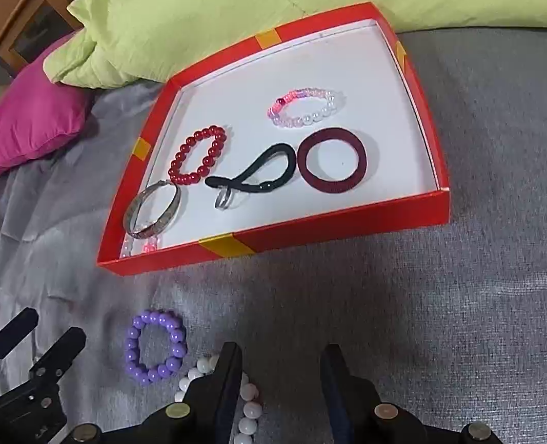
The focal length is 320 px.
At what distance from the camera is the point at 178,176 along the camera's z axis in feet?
0.883

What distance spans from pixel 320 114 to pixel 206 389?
201mm

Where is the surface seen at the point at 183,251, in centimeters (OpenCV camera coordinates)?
(-5.9, 1.8, 19.8)

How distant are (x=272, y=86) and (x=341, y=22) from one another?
11.5cm

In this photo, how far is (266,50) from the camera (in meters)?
0.329

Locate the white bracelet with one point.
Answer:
[249, 412]

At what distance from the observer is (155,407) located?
17.0cm

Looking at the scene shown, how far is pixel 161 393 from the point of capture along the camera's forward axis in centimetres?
17.3

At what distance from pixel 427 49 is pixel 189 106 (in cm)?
26.6

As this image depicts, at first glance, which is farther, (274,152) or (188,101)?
(188,101)

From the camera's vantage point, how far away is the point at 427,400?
0.365 feet

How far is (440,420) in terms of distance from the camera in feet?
0.340

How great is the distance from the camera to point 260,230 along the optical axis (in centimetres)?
17.0

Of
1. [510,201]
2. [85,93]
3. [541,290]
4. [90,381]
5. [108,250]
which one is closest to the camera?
[541,290]

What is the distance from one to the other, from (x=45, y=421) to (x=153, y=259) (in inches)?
5.28

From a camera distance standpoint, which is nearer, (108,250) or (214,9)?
(108,250)

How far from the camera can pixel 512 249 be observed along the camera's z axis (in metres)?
0.128

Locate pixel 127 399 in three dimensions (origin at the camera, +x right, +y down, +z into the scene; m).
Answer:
(-0.107, 0.124, 0.182)
